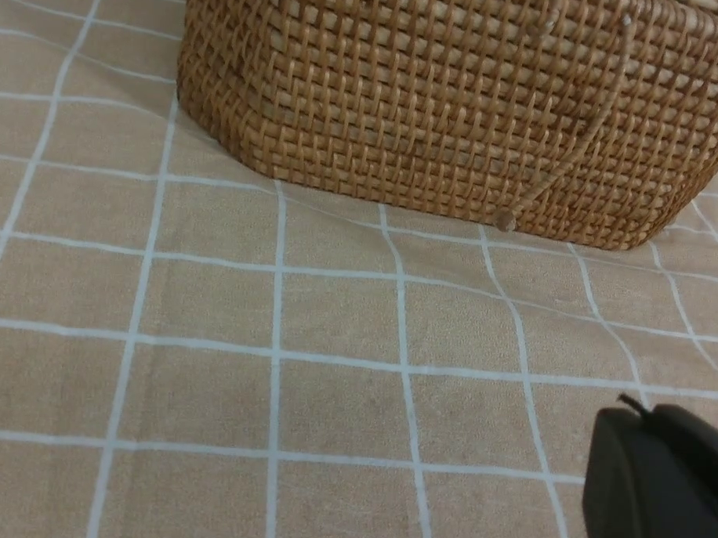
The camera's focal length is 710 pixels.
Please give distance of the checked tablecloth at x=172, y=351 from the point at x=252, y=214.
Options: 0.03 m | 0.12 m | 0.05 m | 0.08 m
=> 0.08 m
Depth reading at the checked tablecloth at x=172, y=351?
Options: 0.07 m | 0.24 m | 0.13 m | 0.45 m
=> 0.24 m
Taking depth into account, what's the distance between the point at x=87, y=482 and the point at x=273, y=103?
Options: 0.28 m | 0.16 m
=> 0.16 m
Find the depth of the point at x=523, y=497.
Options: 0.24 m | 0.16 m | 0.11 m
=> 0.24 m
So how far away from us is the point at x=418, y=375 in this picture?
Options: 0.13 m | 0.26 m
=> 0.26 m
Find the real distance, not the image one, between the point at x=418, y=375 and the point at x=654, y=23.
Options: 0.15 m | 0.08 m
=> 0.15 m
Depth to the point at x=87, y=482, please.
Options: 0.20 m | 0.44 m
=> 0.20 m
